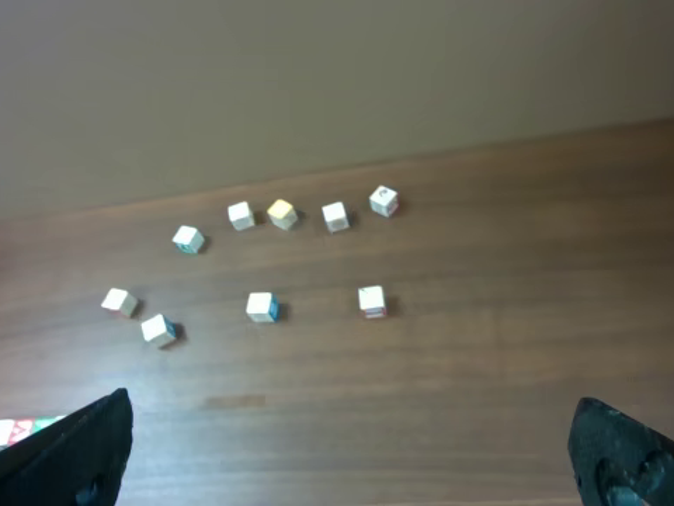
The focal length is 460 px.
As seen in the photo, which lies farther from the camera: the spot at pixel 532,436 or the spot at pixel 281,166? The spot at pixel 281,166 is deeper.
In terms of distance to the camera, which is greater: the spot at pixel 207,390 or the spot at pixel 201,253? The spot at pixel 201,253, I'd say.
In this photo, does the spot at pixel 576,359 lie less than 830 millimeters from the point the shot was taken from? Yes.
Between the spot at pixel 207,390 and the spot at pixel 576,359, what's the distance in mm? 452 millimeters or so.
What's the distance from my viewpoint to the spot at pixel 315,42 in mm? Maybe 583 millimeters.
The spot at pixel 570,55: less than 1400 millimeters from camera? Yes.
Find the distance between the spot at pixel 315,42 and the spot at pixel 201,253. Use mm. It's about 356 millimeters.
